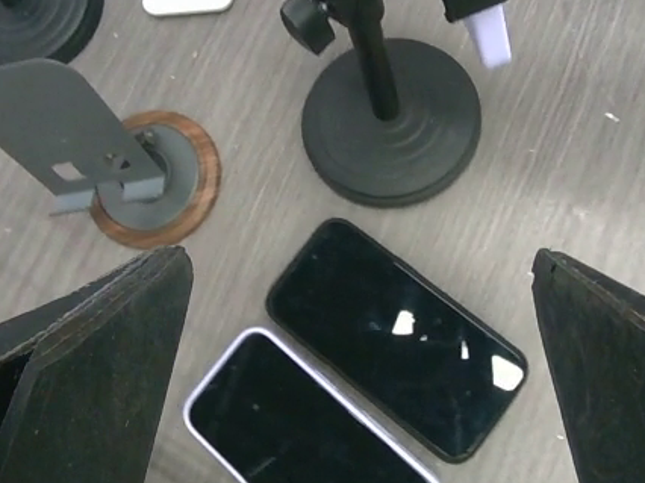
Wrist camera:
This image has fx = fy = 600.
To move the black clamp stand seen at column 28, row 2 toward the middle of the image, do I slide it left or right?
right
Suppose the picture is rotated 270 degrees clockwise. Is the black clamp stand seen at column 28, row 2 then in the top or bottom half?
bottom
